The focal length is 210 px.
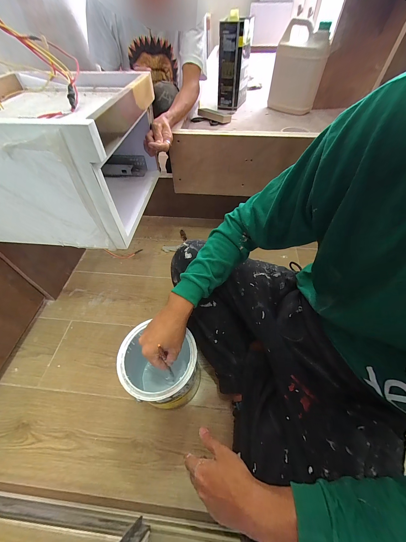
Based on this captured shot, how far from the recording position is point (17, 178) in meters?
0.367

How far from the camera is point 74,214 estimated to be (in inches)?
16.65

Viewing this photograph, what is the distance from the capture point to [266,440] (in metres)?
0.374

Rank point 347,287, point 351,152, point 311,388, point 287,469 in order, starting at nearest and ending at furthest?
point 351,152 → point 347,287 → point 287,469 → point 311,388

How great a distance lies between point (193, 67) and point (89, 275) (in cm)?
79.4

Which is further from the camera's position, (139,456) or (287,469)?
(139,456)

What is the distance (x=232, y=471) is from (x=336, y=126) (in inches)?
18.06

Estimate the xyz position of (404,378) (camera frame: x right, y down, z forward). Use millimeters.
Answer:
(285, 152, 300)

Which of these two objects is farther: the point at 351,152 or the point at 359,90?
the point at 359,90

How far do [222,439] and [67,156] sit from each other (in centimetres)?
66.0

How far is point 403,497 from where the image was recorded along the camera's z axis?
0.252 m

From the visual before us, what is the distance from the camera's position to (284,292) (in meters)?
0.539

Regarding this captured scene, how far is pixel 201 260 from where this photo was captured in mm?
415

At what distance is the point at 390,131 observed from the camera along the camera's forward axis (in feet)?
0.599

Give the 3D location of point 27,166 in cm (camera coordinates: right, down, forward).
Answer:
(-28.8, -17.1, 34.8)

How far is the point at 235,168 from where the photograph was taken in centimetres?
69.9

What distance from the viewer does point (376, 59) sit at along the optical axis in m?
0.701

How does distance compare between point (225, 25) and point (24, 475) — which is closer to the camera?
point (24, 475)

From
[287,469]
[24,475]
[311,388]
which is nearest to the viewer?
[287,469]

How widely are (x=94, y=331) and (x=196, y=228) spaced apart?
569mm

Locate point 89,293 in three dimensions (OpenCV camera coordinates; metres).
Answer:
(-0.411, 0.081, 0.770)

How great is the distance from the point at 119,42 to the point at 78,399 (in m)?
1.096

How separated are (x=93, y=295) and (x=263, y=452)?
67.8 centimetres
